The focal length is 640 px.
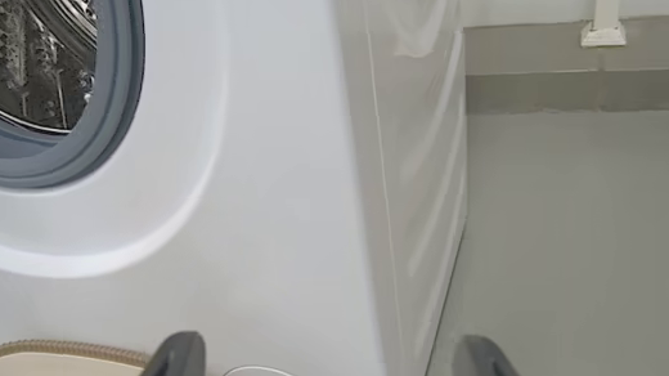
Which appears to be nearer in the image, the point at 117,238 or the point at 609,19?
the point at 117,238

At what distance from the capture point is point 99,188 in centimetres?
47.4

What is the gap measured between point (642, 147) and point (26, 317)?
846 millimetres

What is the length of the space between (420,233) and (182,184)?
218mm

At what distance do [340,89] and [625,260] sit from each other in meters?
0.528

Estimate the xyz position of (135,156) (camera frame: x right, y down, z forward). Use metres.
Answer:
(-0.139, -0.021, 0.446)

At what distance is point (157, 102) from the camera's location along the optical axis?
0.415m

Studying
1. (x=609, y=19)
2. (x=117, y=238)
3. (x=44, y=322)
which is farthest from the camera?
(x=609, y=19)

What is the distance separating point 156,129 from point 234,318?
0.156 meters

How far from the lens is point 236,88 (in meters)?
0.371

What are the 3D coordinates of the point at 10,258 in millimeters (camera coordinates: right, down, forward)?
(-279, 61, 537)

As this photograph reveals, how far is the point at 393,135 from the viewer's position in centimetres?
44.3

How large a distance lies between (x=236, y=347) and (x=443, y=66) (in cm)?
32.3

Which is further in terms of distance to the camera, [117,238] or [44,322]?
[44,322]

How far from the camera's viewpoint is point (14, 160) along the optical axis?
48.6cm

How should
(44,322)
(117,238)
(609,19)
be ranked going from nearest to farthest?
(117,238)
(44,322)
(609,19)

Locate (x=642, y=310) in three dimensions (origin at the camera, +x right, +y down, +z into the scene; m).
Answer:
(0.321, 0.129, 0.668)

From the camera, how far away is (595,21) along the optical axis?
43.43 inches

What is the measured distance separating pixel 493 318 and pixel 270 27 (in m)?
0.458

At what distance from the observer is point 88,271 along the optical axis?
1.669 feet

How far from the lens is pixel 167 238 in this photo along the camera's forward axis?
0.456 m

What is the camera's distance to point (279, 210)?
411 millimetres
